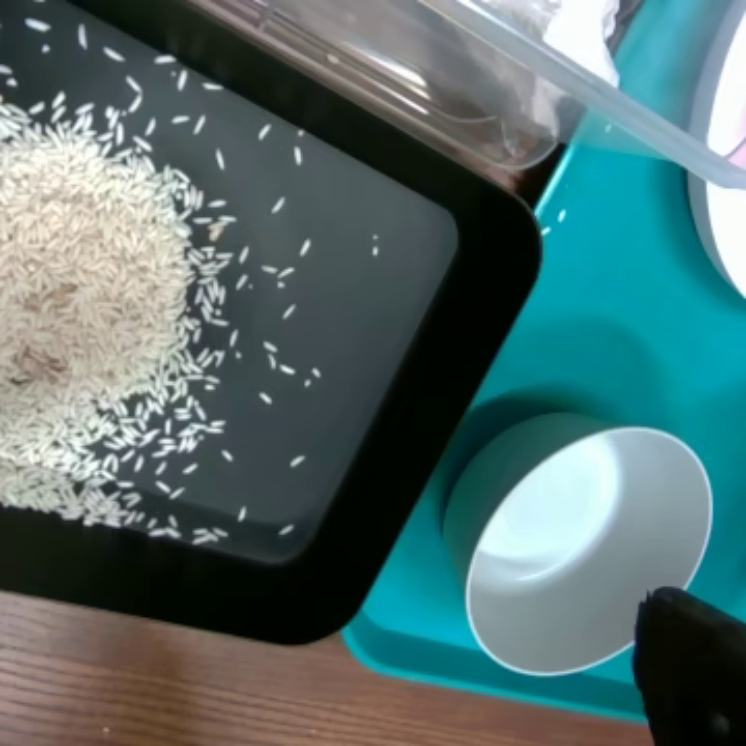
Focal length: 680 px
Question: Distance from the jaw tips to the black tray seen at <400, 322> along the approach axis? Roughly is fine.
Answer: Roughly 184mm ahead of the tips.

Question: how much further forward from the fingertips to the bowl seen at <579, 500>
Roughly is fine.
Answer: 198mm forward.

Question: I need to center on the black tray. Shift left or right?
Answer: For the black tray, it's right.

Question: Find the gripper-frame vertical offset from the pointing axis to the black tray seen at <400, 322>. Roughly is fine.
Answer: Move 29mm down.

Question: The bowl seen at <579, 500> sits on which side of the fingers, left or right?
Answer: The answer is right.

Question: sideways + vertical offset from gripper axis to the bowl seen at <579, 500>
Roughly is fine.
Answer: It's 128mm right and 127mm down in the gripper's frame.

